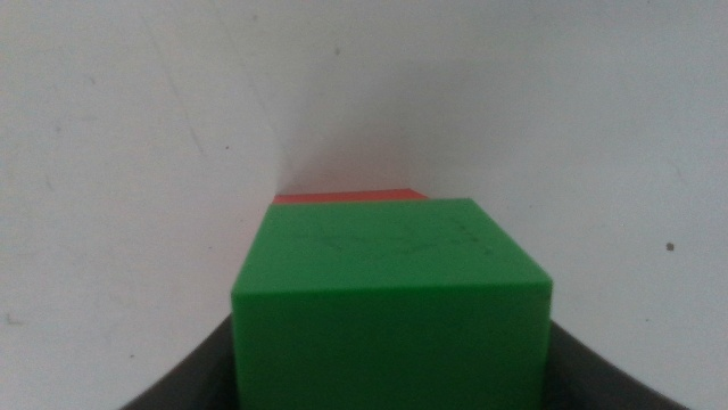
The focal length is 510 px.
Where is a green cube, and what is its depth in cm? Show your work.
Position in the image: (391, 302)
Edges: (232, 304), (551, 304)
Apparent size = 551 - 232 = 319 px
True size: about 5.8 cm
Distance = focal length * true size / apparent size = 510 * 5.8 / 319 = 9.3 cm
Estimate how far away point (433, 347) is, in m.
0.094
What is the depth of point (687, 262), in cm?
20.3
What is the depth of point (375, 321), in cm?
9.2
